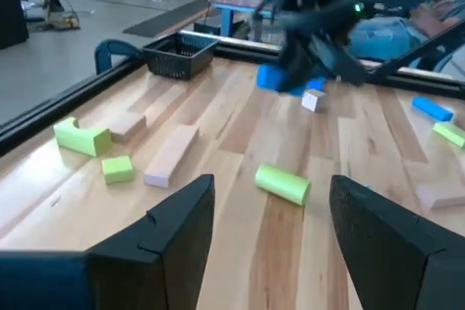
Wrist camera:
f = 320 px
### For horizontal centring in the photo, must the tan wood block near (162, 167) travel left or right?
Right

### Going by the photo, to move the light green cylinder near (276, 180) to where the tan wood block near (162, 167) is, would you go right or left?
Left

